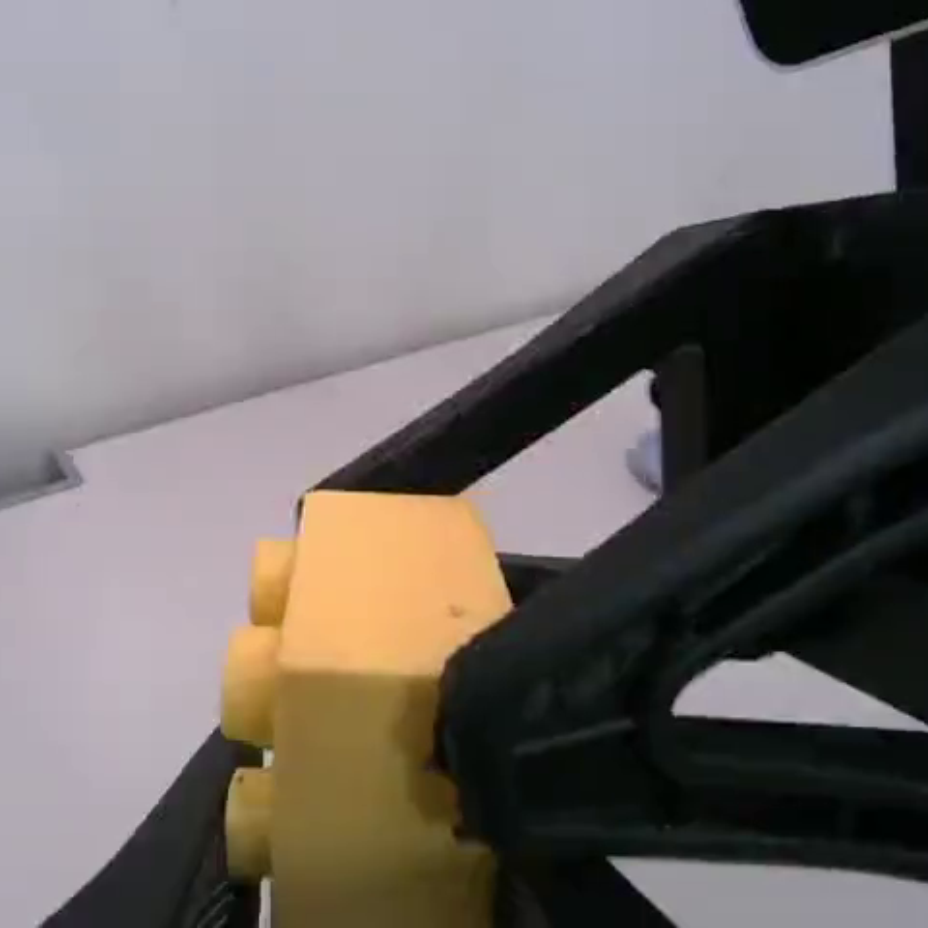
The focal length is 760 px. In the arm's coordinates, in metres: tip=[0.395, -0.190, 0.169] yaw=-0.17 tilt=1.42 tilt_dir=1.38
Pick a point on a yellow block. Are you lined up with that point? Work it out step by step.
Yellow block: at (385, 640)
Where the gripper would land if it went straight down: (356, 745)
Offset right in the picture ≈ -0.003 m
Offset up in the picture ≈ -0.018 m (measured parallel to the ground, though from here the point appears above the landing spot)
Picture right, in the arm's axes = (cos(yaw), sin(yaw)) = (cos(-0.17), sin(-0.17)) = (0.986, -0.169)
Picture up, in the arm's axes = (-sin(yaw), cos(yaw)) = (0.169, 0.986)
Move = offset right × picture right + offset up × picture up = -0.003 × (0.986, -0.169) + (-0.018) × (0.169, 0.986) = (-0.006, -0.017) m
Target = tip + move = (0.395, -0.190) + (-0.006, -0.017) = (0.389, -0.207) m
Distance to move = √((-0.006)² + (-0.017)²) = 0.018 m
Lined up (within 0.02 m)? 0.018 < 0.02, so yes
